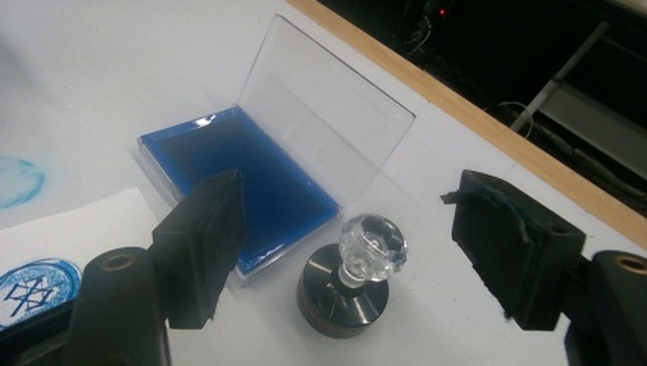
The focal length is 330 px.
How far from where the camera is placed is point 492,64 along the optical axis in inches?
63.84

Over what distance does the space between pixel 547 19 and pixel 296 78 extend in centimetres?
151.9

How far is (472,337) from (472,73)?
1823 millimetres

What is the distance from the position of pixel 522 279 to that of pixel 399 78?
1.411 feet

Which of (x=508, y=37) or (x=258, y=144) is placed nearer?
(x=258, y=144)

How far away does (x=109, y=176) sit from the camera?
0.23 meters

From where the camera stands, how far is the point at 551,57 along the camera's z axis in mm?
1349

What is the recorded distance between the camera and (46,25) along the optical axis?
32.4 cm

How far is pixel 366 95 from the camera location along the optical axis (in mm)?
225

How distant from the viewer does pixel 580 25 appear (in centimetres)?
125.2

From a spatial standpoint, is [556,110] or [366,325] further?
[556,110]

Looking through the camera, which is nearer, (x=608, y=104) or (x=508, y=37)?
(x=608, y=104)

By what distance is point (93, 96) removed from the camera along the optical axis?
27.7 cm

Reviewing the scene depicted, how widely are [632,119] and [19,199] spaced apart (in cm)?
177.7

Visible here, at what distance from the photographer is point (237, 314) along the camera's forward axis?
0.19m

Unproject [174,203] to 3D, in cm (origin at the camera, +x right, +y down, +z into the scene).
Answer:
(-10.3, 1.4, 23.0)

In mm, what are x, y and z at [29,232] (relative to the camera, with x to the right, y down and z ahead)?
(-173, 29, 194)

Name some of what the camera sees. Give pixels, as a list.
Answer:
- clear faceted knob [351, 281]
